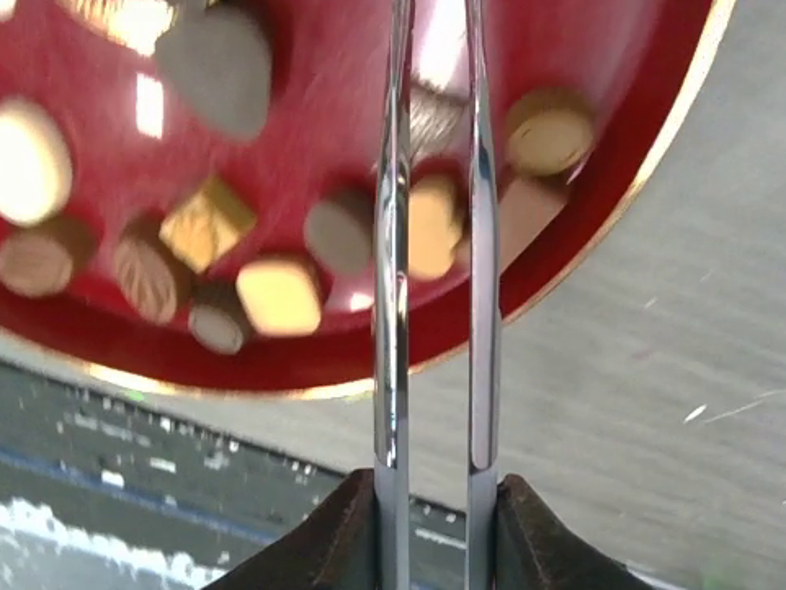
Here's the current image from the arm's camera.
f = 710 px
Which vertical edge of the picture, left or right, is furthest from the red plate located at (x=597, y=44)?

Left.

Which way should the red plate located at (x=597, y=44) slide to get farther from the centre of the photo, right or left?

Right.

